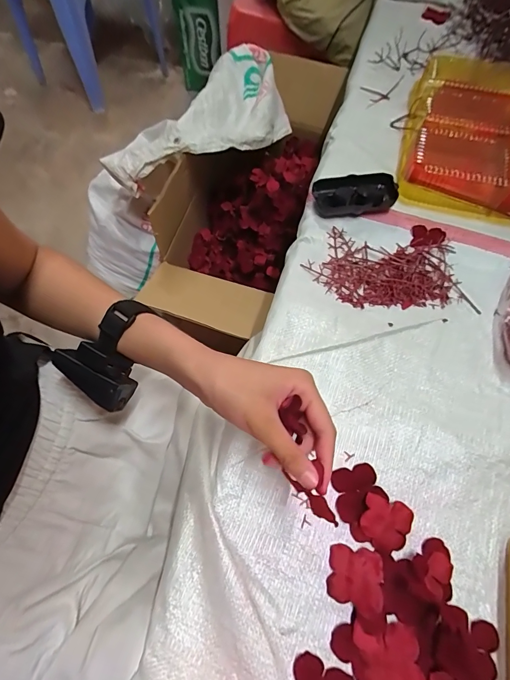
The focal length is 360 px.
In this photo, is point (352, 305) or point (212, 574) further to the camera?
point (352, 305)

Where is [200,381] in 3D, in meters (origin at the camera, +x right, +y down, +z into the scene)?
(-0.040, 0.031, 0.269)

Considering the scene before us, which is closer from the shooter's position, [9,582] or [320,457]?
[320,457]

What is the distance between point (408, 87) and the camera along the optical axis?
618 mm

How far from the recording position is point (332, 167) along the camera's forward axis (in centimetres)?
52.7

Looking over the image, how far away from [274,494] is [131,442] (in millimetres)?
151

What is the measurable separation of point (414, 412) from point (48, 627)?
1.289ft

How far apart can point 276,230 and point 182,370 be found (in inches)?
22.04

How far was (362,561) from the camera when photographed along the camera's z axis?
1.073ft

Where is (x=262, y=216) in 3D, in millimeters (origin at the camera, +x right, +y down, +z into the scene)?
(17, -268, 791)

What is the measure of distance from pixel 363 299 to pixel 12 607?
1.476 ft

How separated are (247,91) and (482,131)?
1.654 feet

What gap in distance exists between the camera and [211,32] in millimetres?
1201

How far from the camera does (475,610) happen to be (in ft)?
1.043

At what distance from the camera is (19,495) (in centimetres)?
29.9

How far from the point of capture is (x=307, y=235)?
47.4 cm

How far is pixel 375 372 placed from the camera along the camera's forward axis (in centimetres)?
40.4

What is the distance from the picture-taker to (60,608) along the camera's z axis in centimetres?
31.4

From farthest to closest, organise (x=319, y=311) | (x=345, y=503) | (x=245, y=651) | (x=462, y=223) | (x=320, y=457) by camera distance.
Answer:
(x=462, y=223) → (x=319, y=311) → (x=345, y=503) → (x=245, y=651) → (x=320, y=457)

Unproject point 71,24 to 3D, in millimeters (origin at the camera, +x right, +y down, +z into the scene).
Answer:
(-603, -1037, 1195)

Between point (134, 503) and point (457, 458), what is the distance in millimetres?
330

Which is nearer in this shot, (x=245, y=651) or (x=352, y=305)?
(x=245, y=651)

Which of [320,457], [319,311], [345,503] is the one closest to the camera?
[320,457]
